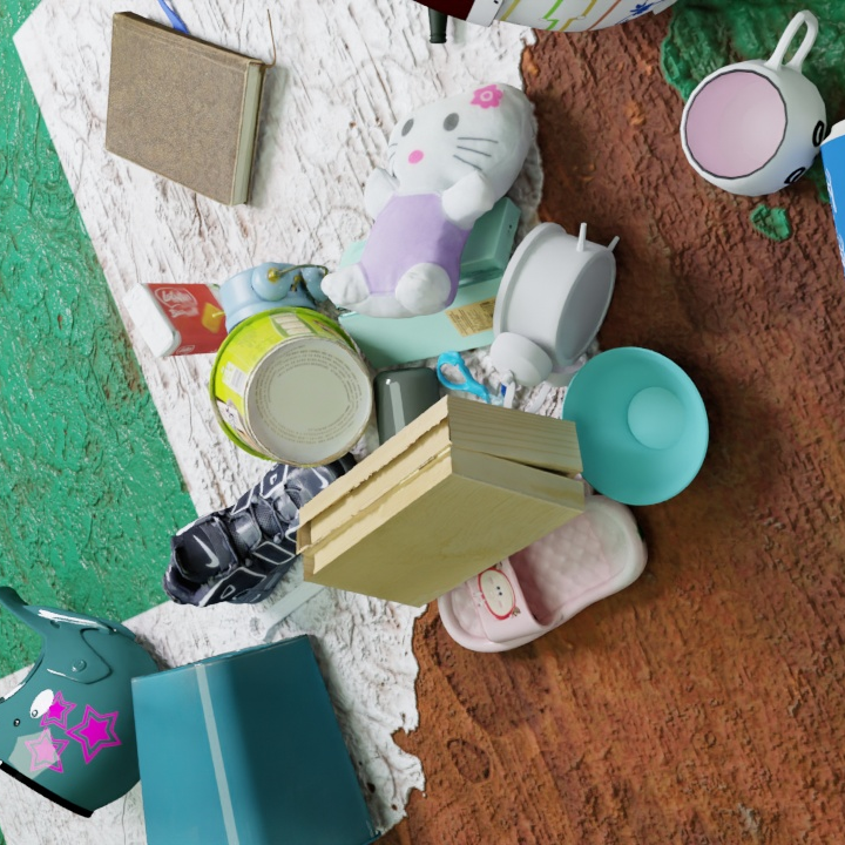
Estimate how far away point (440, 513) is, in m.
0.840
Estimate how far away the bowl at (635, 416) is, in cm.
83.6
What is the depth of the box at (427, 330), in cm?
94.7
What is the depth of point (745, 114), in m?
0.688
